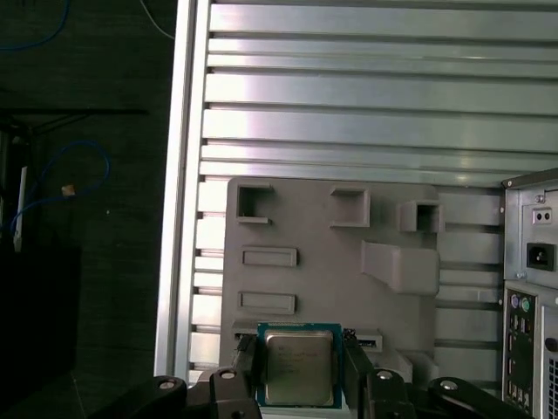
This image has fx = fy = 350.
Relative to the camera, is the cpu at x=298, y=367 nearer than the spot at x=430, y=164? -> yes
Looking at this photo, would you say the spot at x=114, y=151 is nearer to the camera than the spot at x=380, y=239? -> no
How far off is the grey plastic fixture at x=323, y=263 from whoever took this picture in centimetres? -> 35.4 cm
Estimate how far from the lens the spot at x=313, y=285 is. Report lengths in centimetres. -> 35.4 cm
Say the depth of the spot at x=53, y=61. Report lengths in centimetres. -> 129.5 cm
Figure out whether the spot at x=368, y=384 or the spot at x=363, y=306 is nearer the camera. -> the spot at x=368, y=384
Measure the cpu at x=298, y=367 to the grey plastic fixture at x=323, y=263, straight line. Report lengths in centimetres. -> 21.5 cm
